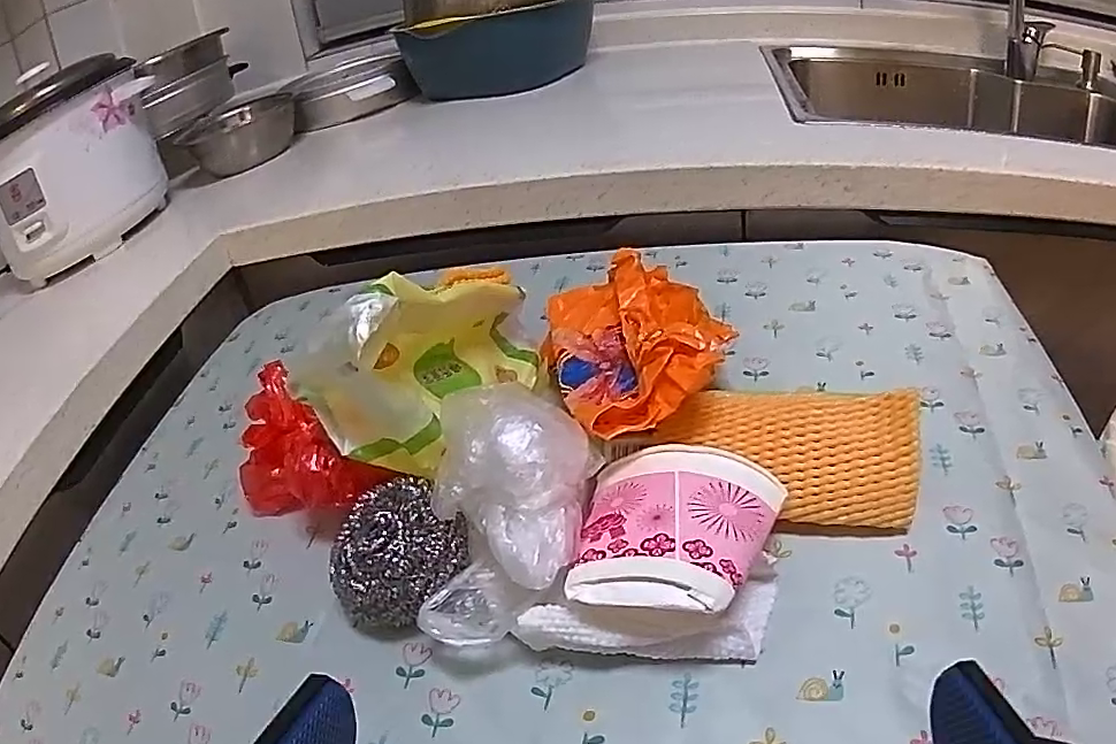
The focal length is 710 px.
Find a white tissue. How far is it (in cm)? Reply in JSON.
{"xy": [648, 635], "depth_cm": 28.1}
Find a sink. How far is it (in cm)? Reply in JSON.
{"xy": [970, 94], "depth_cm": 87.5}
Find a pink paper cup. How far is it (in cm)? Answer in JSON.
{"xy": [677, 543], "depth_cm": 27.9}
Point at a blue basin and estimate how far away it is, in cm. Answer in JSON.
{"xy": [498, 37], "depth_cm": 73.4}
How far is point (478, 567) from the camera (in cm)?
30.4
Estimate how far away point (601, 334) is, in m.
0.41
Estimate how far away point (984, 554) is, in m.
0.32
